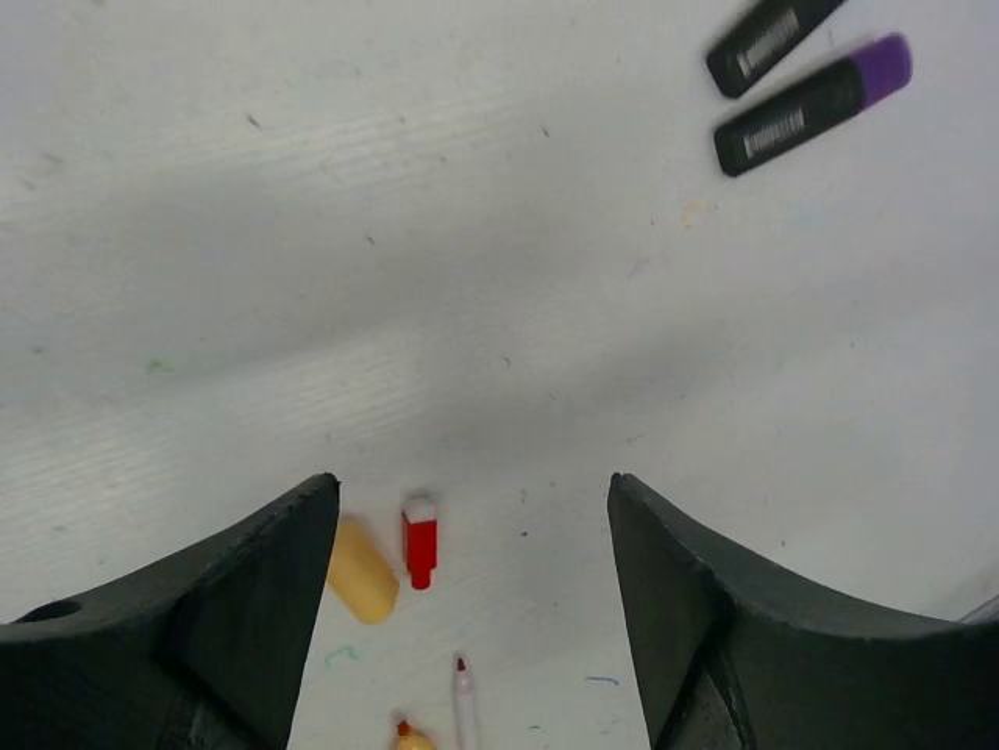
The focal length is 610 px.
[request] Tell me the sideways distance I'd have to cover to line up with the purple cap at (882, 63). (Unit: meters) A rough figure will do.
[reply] 0.18 m to the right.
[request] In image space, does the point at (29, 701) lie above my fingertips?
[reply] No.
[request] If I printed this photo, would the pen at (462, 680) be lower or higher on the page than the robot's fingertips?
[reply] Lower.
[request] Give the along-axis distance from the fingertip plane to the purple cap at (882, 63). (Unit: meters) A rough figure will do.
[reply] 0.21 m.
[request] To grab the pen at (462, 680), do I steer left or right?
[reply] Left.
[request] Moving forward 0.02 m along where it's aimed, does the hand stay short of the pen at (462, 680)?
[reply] No.
